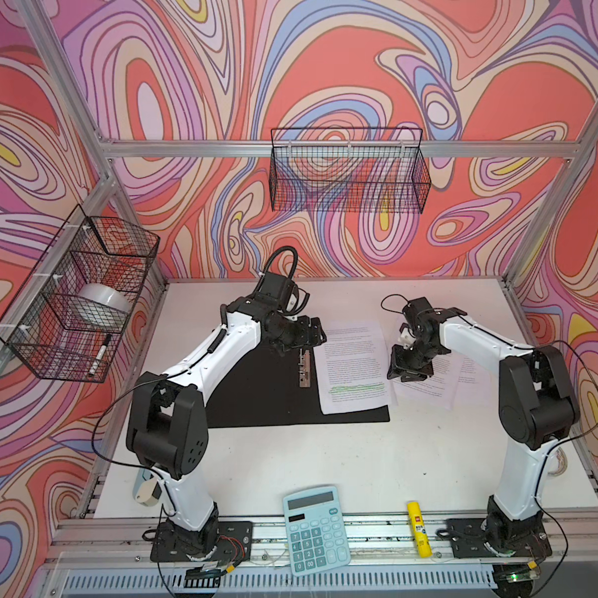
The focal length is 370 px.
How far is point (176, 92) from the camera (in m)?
0.85
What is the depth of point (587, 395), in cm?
91.5
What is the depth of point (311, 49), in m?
0.79
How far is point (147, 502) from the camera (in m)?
0.77
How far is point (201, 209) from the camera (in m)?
1.08
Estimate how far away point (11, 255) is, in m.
0.67
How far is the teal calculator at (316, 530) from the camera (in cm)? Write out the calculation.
True size ≈ 11.9 cm
Endpoints: (287, 535), (345, 525)
Size in pixels = √((345 - 287)² + (535 - 525)²) = 59 px
Distance = focal length · true size / size in pixels = 370 · 11.9 / 59 = 74.6 cm
